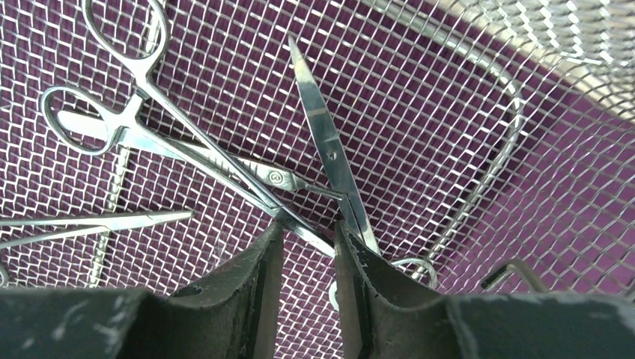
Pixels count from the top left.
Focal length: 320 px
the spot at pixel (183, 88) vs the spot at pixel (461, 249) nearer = the spot at pixel (183, 88)
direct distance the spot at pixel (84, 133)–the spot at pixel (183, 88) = 0.050m
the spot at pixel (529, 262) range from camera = 0.121m
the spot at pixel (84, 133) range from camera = 0.139m
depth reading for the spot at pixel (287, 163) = 0.143m
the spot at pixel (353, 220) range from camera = 0.149m
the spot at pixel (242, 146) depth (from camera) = 0.140m
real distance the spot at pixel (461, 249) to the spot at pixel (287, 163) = 0.093m
